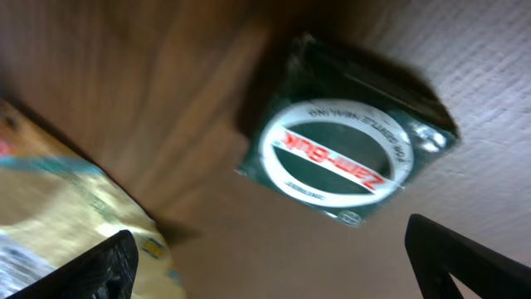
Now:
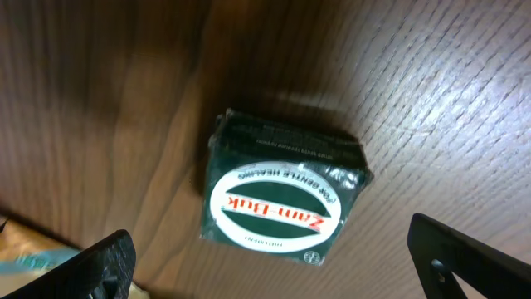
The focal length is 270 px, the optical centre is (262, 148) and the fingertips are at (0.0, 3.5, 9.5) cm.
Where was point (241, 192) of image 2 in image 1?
[304, 131]
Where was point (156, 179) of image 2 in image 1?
[196, 103]
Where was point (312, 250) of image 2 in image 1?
[354, 210]
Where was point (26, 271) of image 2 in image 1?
[40, 171]
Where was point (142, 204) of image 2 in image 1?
[173, 128]
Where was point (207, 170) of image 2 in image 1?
[275, 97]
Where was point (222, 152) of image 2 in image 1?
[303, 78]
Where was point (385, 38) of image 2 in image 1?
out of view
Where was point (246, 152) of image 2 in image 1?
[332, 84]
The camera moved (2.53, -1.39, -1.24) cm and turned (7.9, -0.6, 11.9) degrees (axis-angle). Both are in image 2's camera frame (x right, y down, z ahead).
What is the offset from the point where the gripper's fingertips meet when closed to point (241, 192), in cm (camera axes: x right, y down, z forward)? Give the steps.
Match in image 1: (304, 131)
Lens distortion: small
Without the rotation = (304, 131) rotated by (-7.9, 0.6, -11.9) degrees = (306, 159)
Disparity in x = 306 - 241 = 65 px
Pixels from centre = 306 - 262 = 44 px
Depth = (focal length * move right - pixels from centre * move ahead) / disparity = (270 * 2.53 - 44 * (-1.24)) / 65 = (683.1 - (-54.56)) / 65 = 737.66 / 65 = 11.3 cm
Right of the camera = (x - centre x) * depth / focal length = (241 - 262) * 11.3 / 270 = -0.9 cm
Down from the camera = (y - centre y) * depth / focal length = (192 - 148) * 11.3 / 270 = 1.8 cm
From the fingertips = (right, down, depth) - fingertips = (-0.9, 1.8, 11.3) - (0.0, 3.5, 9.5) = (-0.9, -1.7, 1.8) cm
If I closed now, would that point be between the fingertips? no
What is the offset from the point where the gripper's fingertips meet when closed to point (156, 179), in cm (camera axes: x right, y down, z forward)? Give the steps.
Match in image 1: (196, 103)
Lens distortion: small
Without the rotation = (196, 103) rotated by (-7.9, 0.6, -11.9) degrees = (196, 154)
Disparity in x = 196 - 156 = 40 px
Pixels from centre = 196 - 262 = -66 px
Depth = (focal length * move right - pixels from centre * move ahead) / disparity = (270 * 2.53 - (-66) * (-1.24)) / 40 = (683.1 - 81.84) / 40 = 601.26 / 40 = 15.0 cm
Right of the camera = (x - centre x) * depth / focal length = (156 - 262) * 15.0 / 270 = -5.9 cm
Down from the camera = (y - centre y) * depth / focal length = (179 - 148) * 15.0 / 270 = 1.7 cm
From the fingertips = (right, down, depth) - fingertips = (-5.9, 1.7, 15.0) - (0.0, 3.5, 9.5) = (-5.9, -1.8, 5.5) cm
If I closed now, would that point be between the fingertips? no
